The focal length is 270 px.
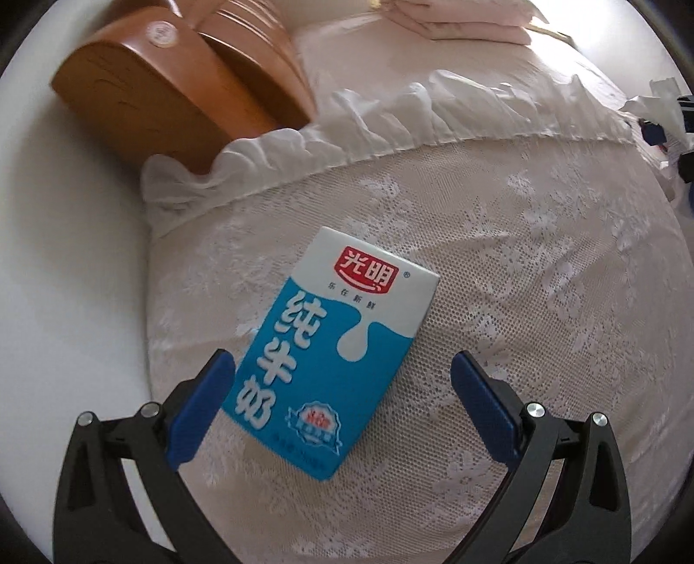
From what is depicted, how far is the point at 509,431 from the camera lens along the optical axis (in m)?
0.06

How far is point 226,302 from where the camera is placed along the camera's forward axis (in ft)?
0.56

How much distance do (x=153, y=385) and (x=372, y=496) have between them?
0.593 ft

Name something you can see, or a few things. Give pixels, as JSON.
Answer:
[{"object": "white wall", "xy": [65, 260]}]

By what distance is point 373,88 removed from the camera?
63.0cm

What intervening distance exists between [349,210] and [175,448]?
0.16m

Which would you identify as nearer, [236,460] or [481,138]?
[236,460]

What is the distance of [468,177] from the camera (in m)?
0.16

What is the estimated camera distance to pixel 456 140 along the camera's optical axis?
172 mm

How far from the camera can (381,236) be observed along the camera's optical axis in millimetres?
162

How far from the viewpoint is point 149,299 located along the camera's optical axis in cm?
18.8

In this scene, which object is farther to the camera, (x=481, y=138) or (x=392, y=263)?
(x=481, y=138)

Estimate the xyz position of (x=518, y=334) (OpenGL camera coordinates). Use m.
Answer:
(0.104, -0.030, -0.130)

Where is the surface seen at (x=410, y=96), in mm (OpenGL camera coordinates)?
(59, 160, -182)

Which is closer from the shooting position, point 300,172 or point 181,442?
point 181,442

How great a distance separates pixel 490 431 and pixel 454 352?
0.211 ft

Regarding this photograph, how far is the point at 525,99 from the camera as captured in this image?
0.17 meters

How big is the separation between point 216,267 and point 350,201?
0.11m
